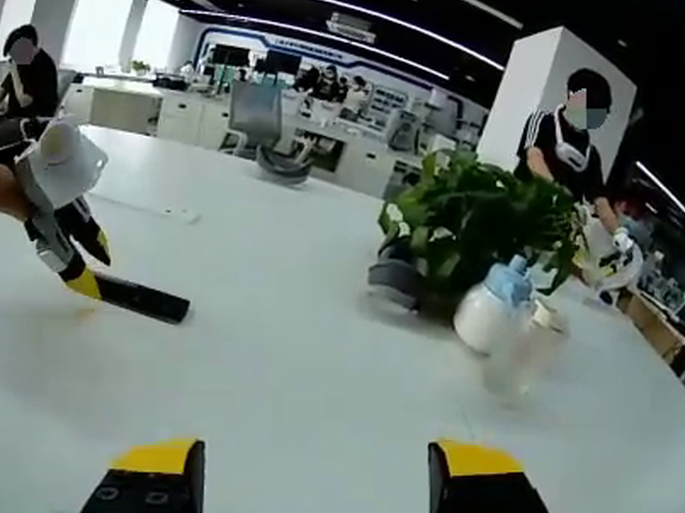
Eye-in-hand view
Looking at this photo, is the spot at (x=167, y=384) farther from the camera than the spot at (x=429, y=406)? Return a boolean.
False

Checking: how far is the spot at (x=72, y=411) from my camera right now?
22.3 cm, roughly.

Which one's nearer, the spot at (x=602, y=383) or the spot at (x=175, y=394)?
The spot at (x=175, y=394) is the nearer one.

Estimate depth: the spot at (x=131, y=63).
I'd say 439.7 cm.

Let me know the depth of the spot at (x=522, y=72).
Estimated at 259.9 cm.

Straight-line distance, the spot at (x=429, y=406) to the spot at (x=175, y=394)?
It's about 28.4 cm.

